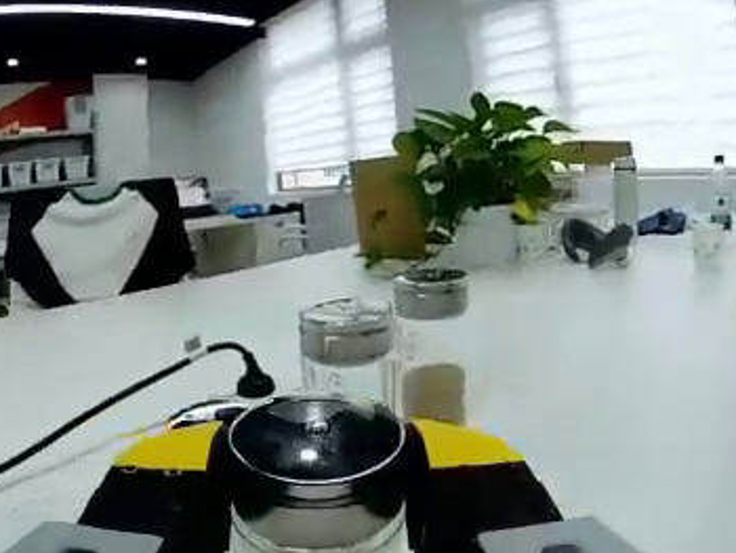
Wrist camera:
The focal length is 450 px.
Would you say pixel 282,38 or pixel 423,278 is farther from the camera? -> pixel 282,38
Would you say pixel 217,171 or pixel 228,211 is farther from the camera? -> pixel 217,171
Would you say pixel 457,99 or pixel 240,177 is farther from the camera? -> pixel 240,177
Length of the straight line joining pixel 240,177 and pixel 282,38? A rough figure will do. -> about 1.6 m
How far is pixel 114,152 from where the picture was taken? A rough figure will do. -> about 4.2 m
